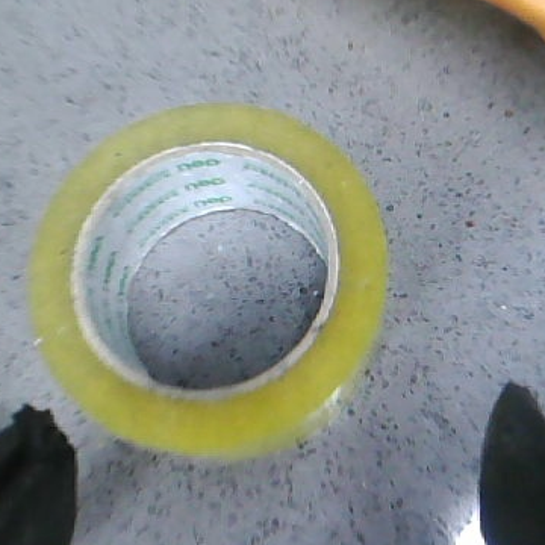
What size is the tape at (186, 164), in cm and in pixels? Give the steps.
Actual span ≈ 10.9 cm
Edges: (31, 259), (383, 298)
Span in pixels = √((383 − 31)² + (298 − 259)²) = 354 px
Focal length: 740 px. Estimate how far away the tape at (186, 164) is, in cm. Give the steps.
Depth = focal length × actual span / span in pixels = 740 × 10.9 / 354 = 22.8 cm
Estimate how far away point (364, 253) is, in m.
0.221
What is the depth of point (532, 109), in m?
0.281
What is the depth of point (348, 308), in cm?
21.7
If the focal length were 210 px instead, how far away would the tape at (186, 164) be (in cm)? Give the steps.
Depth = focal length × actual span / span in pixels = 210 × 10.9 / 354 = 6.5 cm
